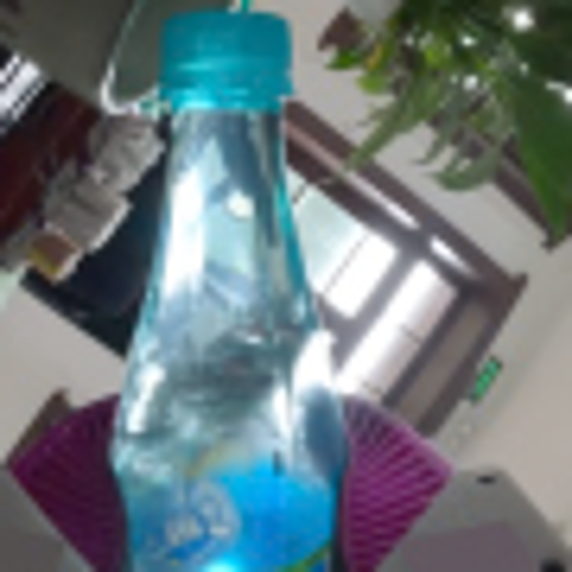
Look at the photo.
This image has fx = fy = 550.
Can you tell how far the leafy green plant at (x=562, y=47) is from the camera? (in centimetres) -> Seen from the camera, the leafy green plant at (x=562, y=47) lies at a depth of 36 centimetres.
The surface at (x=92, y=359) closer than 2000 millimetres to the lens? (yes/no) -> No
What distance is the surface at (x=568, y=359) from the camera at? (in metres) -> From the viewpoint of this photo, the surface at (x=568, y=359) is 3.16 metres away.
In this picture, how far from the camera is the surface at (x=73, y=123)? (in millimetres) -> The camera is separated from the surface at (x=73, y=123) by 334 millimetres.
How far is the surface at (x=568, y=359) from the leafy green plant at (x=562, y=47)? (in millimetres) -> The direct distance between the surface at (x=568, y=359) and the leafy green plant at (x=562, y=47) works out to 3280 millimetres.
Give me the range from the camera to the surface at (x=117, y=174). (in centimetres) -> The z-distance from the camera to the surface at (x=117, y=174) is 36 centimetres.
